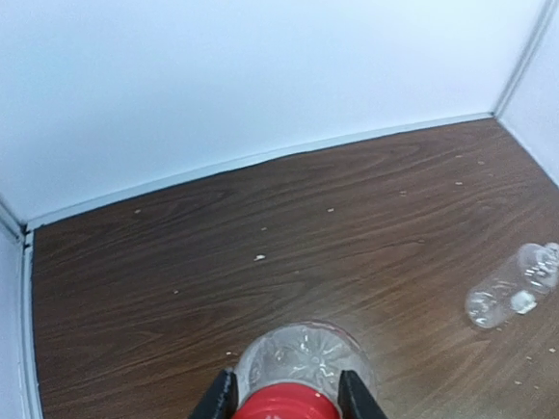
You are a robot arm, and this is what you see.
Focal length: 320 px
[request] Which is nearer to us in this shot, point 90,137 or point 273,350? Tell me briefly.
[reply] It looks like point 273,350 is nearer.
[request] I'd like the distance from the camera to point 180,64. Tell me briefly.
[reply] About 39.8 centimetres from the camera.
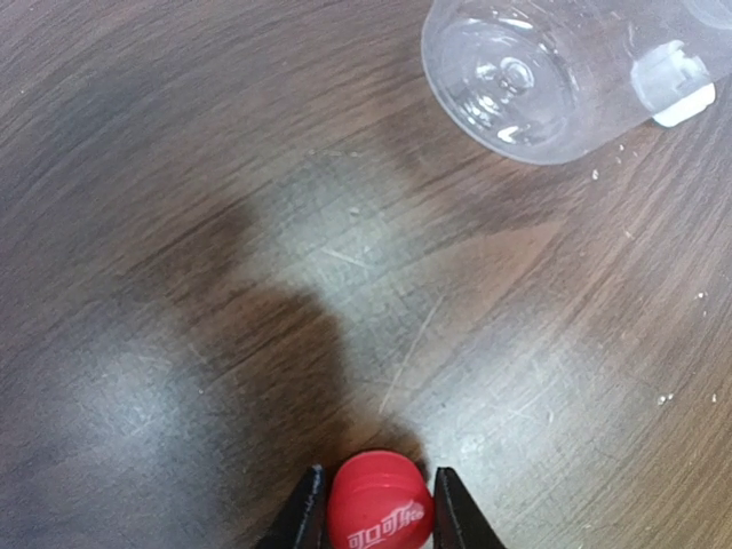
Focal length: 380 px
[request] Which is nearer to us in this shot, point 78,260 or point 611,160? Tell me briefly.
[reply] It looks like point 78,260 is nearer.
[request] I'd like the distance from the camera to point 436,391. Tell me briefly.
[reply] About 10.2 centimetres from the camera.
